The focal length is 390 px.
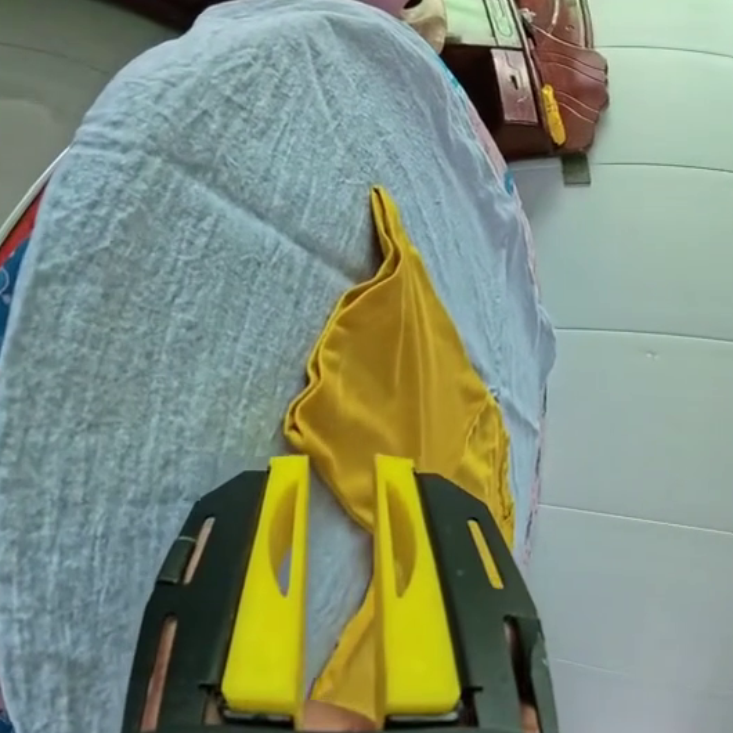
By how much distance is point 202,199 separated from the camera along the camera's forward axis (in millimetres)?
148

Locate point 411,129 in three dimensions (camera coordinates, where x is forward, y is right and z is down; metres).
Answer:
(0.326, 0.042, -0.215)

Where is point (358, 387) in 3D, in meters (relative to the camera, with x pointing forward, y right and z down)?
(0.239, -0.005, 0.013)

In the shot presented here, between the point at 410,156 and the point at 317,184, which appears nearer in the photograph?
the point at 317,184

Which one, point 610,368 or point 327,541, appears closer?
point 327,541

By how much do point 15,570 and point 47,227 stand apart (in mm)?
103

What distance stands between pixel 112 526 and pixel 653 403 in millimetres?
1386

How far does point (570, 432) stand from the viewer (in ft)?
3.926

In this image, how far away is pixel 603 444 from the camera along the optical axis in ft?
3.724

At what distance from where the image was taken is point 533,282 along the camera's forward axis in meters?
0.740

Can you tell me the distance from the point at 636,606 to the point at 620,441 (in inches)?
22.66

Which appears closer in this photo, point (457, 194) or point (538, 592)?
point (457, 194)

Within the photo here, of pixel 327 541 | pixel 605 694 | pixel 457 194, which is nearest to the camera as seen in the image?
pixel 327 541

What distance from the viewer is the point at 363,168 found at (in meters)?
0.257

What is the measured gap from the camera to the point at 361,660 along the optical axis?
21.9 centimetres

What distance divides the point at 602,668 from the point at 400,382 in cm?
152.1

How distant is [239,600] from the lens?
6.5 cm

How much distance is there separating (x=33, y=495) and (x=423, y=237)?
327mm

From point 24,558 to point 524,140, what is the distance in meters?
1.564

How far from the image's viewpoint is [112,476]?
4.35 inches

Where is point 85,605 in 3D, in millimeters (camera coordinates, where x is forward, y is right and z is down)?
(91, -95, 74)

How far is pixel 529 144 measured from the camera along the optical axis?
4.044ft

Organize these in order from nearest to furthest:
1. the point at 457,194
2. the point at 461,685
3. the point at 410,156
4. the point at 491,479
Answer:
the point at 461,685
the point at 410,156
the point at 457,194
the point at 491,479
